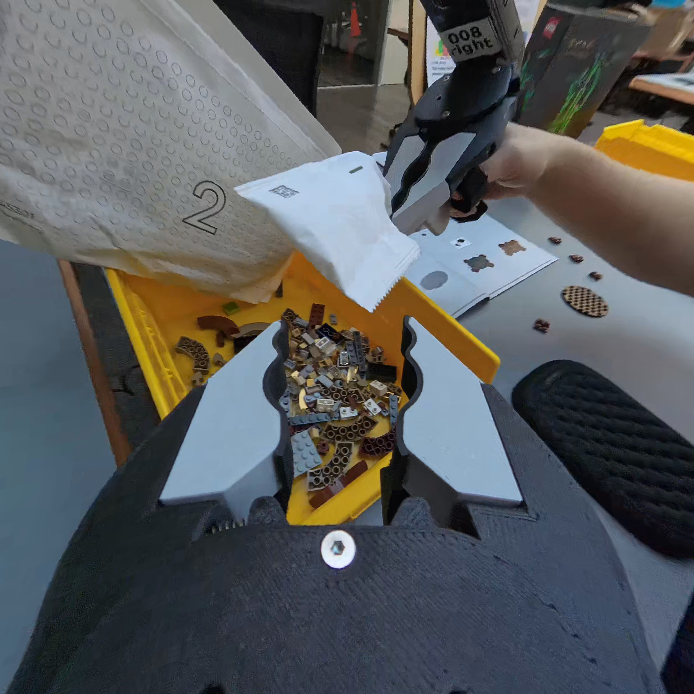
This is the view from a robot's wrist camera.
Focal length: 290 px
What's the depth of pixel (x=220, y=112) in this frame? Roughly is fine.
21 cm.
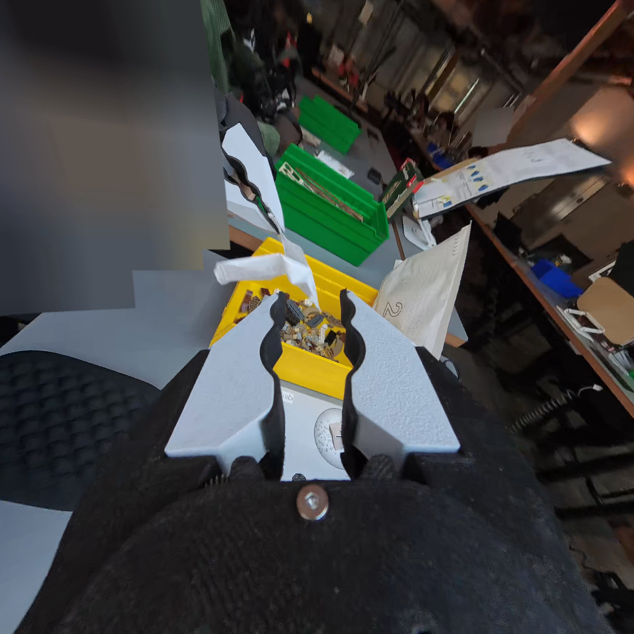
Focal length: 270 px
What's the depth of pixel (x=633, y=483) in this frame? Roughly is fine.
230 cm.
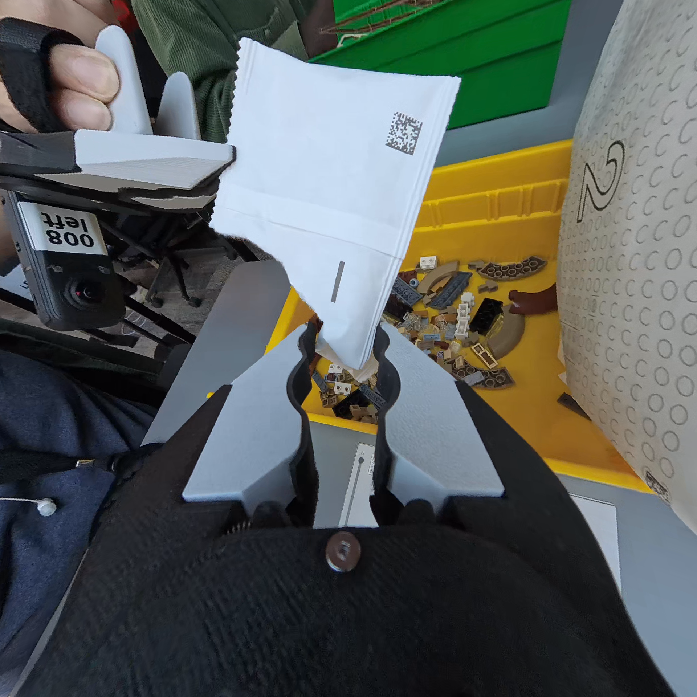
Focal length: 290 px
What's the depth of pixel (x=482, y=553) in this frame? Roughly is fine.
5 cm.
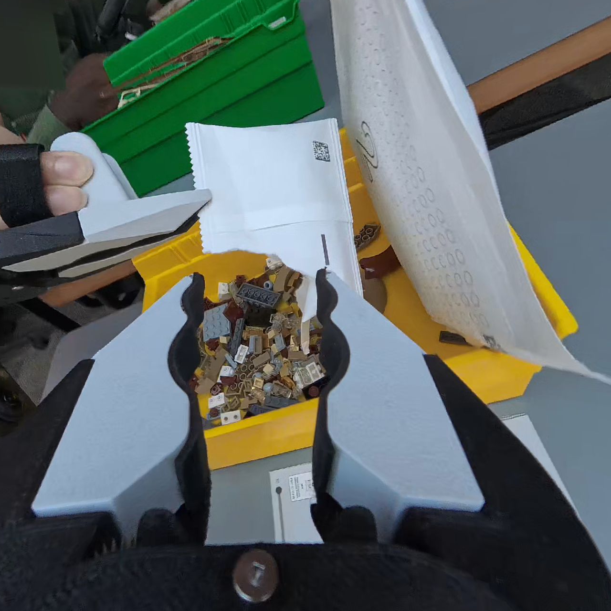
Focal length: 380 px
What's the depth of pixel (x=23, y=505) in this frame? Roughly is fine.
6 cm.
